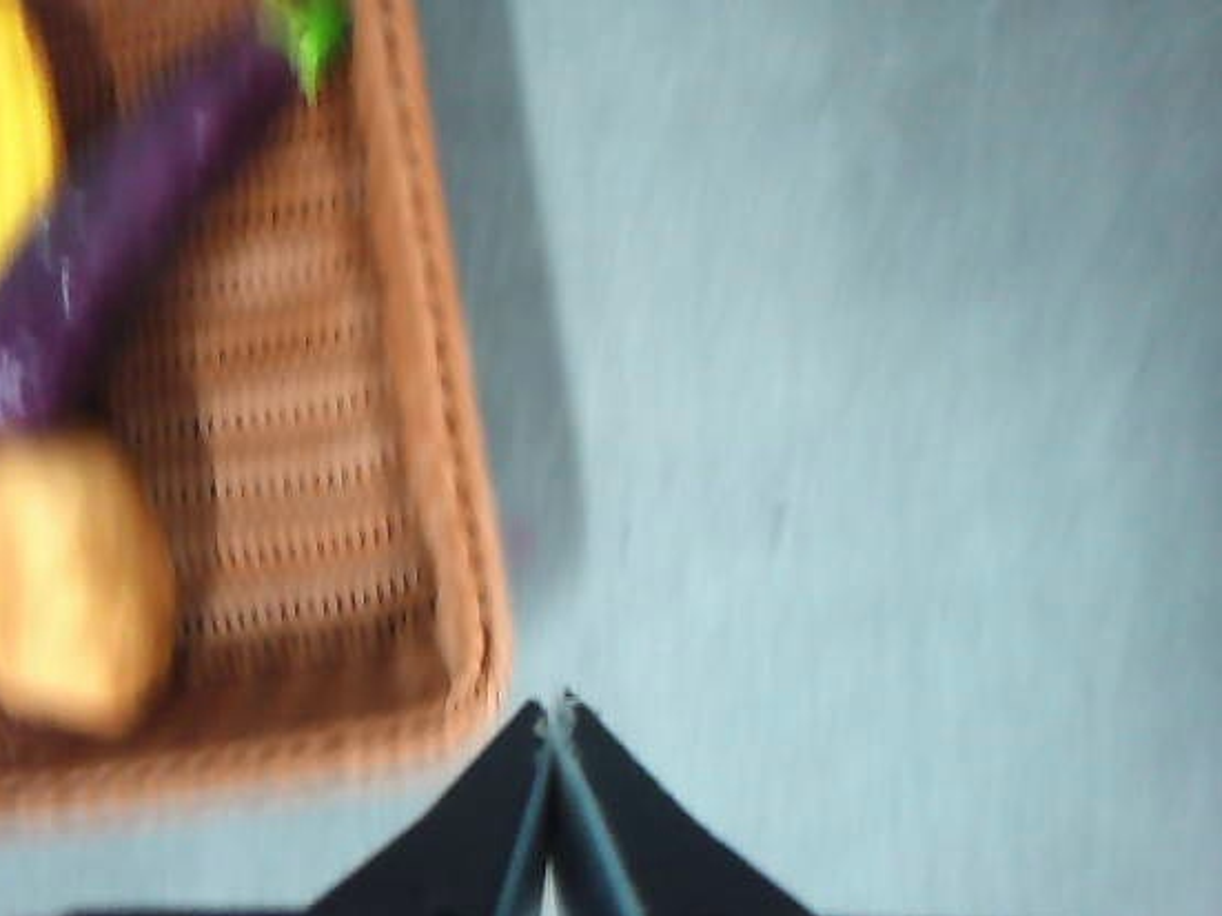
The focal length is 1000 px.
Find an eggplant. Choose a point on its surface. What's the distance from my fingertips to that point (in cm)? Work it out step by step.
Where the fingertips would meet: pixel (564, 722), depth ≈ 13.4 cm
Eggplant: pixel (32, 360), depth ≈ 27.4 cm
Forward = object depth - fingertip depth = 27.4 - 13.4 = 14.0 cm
Right of the fingertips ≈ -14.5 cm
Down from the fingertips ≈ -7.2 cm
Distance = sqrt(forward^2 + right^2 + down^2) = sqrt(14.0^2 + (-14.5)^2 + (-7.2)^2) = 21.4 cm
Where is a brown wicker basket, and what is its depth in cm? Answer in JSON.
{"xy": [293, 411], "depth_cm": 34.4}
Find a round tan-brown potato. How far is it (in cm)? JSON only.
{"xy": [63, 566], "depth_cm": 28.7}
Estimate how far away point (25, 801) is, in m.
0.29
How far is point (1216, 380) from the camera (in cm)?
32.8
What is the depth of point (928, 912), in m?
0.34
